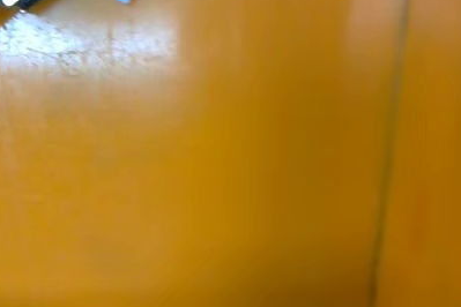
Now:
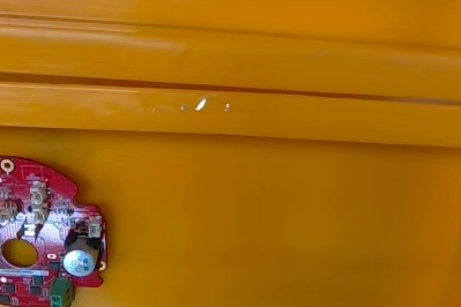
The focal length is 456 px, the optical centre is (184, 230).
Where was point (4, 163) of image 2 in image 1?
out of view
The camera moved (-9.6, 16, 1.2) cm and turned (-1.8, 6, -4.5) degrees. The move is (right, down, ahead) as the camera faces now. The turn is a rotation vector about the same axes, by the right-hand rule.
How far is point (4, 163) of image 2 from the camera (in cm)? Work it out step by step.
Same point in image 1: out of view, so can't triangulate
Depth by eye: about 21.2 cm
